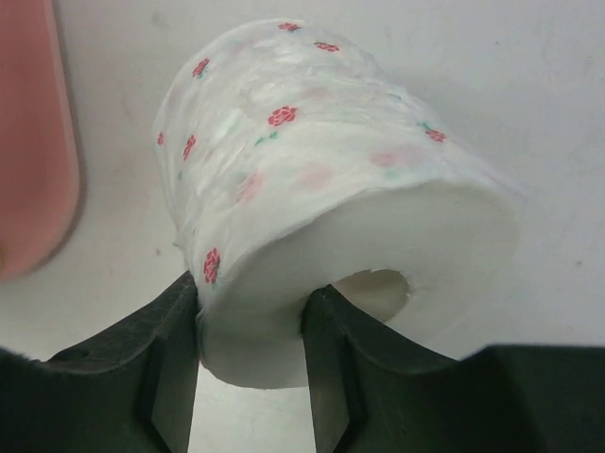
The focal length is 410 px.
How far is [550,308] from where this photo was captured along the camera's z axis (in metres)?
0.35

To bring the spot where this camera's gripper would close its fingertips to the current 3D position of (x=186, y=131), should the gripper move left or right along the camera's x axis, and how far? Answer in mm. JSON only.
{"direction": "left", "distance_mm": 24}

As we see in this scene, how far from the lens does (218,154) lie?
130 mm

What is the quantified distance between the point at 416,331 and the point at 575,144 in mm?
291

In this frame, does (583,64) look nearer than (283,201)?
No

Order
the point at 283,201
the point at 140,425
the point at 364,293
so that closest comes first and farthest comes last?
the point at 140,425, the point at 283,201, the point at 364,293

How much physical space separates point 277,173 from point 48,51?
1.189 ft

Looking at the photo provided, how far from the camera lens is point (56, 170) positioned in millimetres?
342

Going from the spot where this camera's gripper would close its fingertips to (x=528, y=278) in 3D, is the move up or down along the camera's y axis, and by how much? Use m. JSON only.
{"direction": "down", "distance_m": 0.025}

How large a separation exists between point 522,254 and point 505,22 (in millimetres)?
203

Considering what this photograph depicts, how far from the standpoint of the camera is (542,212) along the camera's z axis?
35.8 cm

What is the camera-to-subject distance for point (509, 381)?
0.111ft

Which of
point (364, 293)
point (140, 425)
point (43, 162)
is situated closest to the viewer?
point (140, 425)

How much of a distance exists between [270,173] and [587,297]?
342 mm

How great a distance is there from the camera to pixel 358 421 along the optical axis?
0.219 ft

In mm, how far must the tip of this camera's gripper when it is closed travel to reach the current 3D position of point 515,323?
284

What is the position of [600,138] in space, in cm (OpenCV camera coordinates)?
(24.6, -7.3, 36.4)

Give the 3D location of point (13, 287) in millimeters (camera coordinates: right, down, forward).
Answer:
(-274, 58, 361)

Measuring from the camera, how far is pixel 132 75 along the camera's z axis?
378mm

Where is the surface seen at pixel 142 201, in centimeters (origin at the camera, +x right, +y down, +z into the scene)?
(-14.8, -2.3, 36.6)

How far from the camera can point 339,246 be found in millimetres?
113

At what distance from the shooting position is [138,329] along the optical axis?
8.4cm

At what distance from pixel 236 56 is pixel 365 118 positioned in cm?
6.2

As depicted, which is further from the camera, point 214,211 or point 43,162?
point 43,162

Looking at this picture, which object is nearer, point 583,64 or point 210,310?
point 210,310

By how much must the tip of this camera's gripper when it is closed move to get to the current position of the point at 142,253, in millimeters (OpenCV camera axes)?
(-128, 7, 214)

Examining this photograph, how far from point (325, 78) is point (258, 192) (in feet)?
0.17
